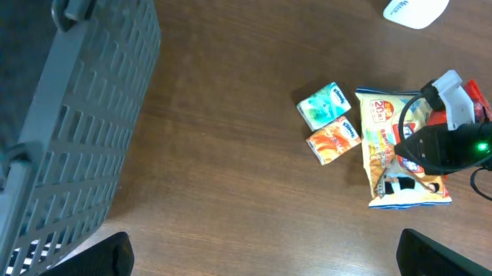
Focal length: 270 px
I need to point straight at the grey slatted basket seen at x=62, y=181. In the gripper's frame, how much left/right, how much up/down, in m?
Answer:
In gripper coordinates, pointing the fingers straight at the grey slatted basket seen at x=62, y=181 calls for a shift of 0.172 m left and 0.051 m down.
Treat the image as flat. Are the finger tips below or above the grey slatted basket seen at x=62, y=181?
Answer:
In the image, the finger tips are below the grey slatted basket seen at x=62, y=181.
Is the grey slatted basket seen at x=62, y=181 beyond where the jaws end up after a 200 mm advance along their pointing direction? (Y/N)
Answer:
N.
